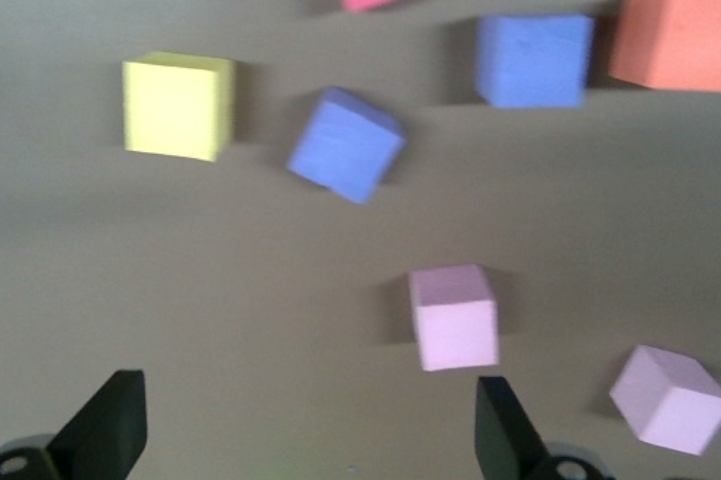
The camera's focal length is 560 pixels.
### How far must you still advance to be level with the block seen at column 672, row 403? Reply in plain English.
The block seen at column 672, row 403 is 30.6cm ahead.

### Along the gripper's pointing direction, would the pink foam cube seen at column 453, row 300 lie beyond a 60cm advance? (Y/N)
N

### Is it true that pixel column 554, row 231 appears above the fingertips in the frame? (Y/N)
Y.

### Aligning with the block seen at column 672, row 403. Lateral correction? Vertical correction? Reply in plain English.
I'd say 29.1cm right and 14.8cm down.

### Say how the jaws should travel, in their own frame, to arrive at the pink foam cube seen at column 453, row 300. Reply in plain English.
You'd move 9.6cm right, 5.1cm down and 28.6cm forward.

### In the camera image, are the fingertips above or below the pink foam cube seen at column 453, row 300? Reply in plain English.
The fingertips appear below the pink foam cube seen at column 453, row 300 in the camera image.

